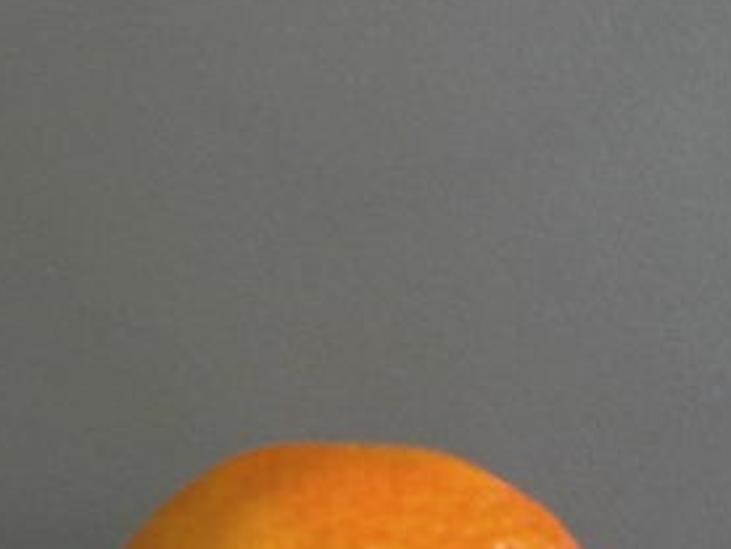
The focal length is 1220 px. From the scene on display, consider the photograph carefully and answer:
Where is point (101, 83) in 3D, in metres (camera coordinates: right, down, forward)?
(-0.043, -0.031, 0.194)

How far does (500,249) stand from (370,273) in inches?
0.83

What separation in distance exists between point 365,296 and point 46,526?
6.1cm

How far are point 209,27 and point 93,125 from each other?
0.025 meters

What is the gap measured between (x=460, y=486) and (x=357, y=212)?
0.068 metres

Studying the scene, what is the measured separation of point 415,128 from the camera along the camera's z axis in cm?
19.8

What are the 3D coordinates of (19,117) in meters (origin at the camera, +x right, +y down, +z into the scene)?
(-0.056, -0.025, 0.192)

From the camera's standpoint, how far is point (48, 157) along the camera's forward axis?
0.192 m

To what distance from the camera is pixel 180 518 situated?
138mm

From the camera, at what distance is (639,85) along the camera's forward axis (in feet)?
0.662

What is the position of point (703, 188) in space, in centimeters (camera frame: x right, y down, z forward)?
(5.4, -1.4, 20.2)

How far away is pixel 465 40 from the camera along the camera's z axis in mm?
199

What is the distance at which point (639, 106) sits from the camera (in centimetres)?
20.2

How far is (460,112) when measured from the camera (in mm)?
199

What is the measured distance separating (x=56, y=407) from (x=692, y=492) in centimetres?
10.0

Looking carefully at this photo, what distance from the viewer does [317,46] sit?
19.7 centimetres

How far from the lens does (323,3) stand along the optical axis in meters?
0.197

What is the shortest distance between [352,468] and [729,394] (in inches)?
3.38
